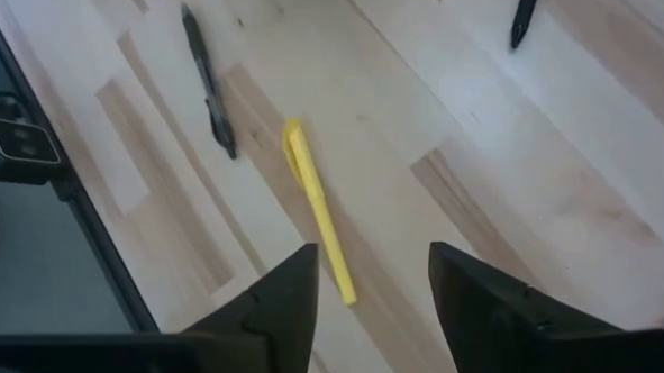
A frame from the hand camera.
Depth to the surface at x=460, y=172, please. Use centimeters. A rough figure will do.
24 centimeters from the camera.
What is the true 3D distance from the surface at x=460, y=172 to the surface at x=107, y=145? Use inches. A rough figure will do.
About 12 inches.
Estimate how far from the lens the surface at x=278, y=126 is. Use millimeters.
Looks like 278 millimeters.
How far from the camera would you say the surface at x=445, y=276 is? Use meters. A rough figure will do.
0.09 meters or so.
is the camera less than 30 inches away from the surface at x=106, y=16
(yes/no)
yes
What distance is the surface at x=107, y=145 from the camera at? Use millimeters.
Depth: 322 millimeters.
